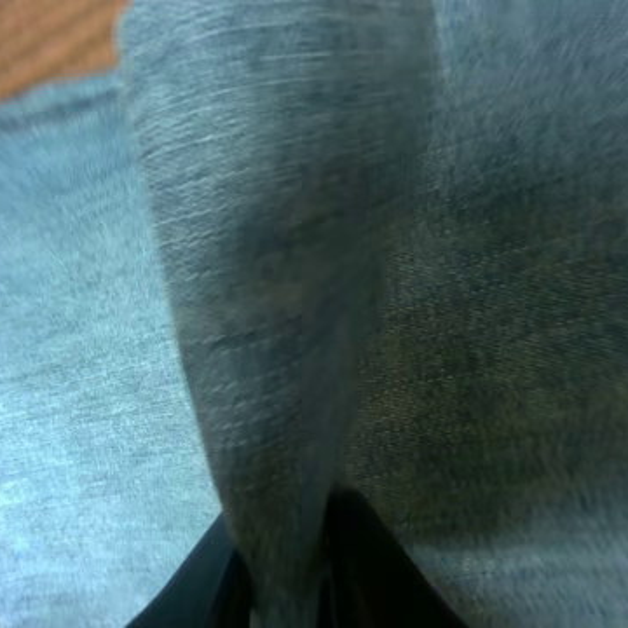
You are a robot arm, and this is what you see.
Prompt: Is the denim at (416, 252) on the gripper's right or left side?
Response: Right.

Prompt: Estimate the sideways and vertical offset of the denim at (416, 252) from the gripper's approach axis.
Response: Right by 32mm; up by 21mm.

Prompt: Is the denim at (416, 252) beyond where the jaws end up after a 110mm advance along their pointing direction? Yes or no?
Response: No.

